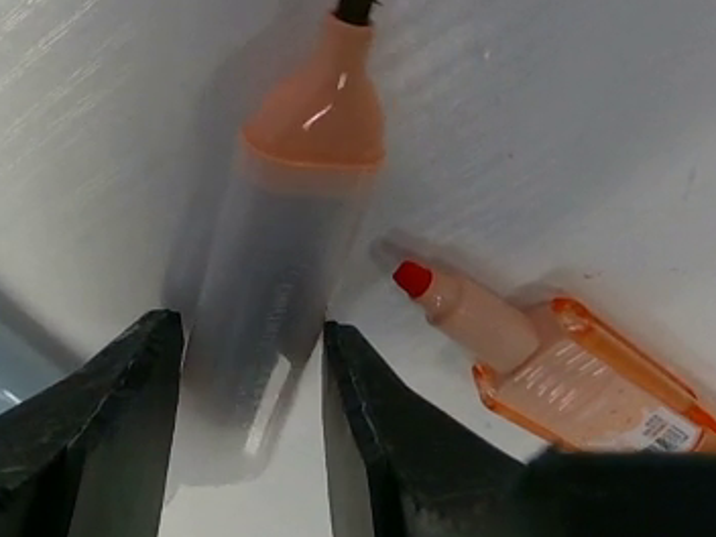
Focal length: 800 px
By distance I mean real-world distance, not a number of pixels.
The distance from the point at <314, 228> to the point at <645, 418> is eight centimetres.
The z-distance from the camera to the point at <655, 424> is sixteen centimetres.
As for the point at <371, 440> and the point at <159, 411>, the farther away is the point at <159, 411>.
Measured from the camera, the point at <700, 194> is fifteen centimetres away.
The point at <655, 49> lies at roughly thirteen centimetres from the camera.
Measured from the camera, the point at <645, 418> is sixteen centimetres away.
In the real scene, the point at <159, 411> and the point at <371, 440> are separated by five centimetres, point to point.
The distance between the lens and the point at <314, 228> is thirteen centimetres.
